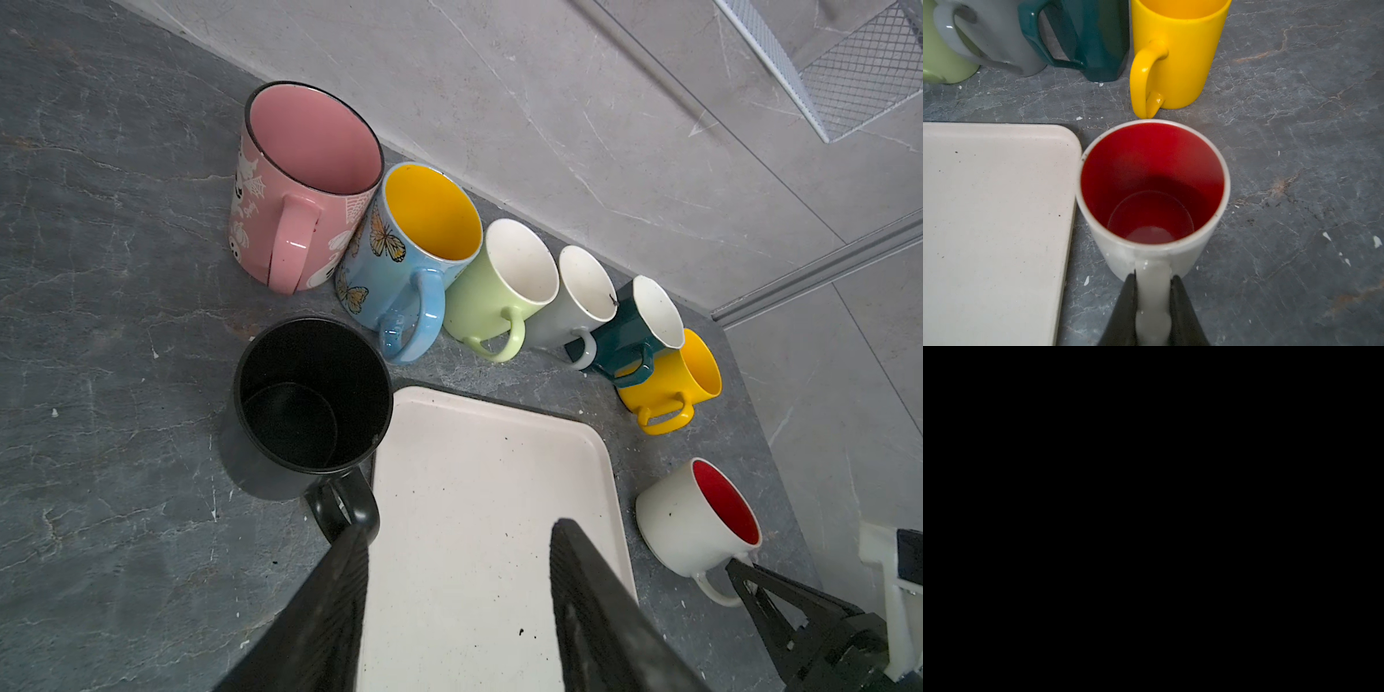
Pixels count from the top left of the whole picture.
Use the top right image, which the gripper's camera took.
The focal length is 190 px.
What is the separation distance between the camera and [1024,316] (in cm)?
15.3

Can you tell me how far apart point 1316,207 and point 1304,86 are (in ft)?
0.503

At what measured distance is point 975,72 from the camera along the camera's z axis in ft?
0.810

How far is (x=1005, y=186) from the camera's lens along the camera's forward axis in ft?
0.626

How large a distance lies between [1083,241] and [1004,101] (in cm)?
18.6

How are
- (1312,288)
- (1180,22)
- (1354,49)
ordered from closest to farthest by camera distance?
(1180,22), (1312,288), (1354,49)

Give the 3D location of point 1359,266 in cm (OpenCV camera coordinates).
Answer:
(18.7, 7.9, 17.4)

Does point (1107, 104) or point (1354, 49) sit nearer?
point (1107, 104)

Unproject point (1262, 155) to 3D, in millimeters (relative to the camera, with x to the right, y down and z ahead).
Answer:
(119, -18, 212)

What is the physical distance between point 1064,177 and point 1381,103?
38.7 centimetres

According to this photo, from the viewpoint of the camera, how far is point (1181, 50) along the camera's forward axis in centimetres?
15.6

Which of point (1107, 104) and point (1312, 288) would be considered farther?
point (1107, 104)

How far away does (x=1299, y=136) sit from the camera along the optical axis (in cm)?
22.2

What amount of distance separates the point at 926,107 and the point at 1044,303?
254 millimetres

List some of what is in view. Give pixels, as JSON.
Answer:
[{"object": "white mug", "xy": [1152, 185]}, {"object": "handle", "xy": [1151, 266]}]

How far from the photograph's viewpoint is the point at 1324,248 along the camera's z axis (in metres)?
0.179

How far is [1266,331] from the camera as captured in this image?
0.155m

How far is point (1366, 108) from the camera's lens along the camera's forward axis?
0.783 ft
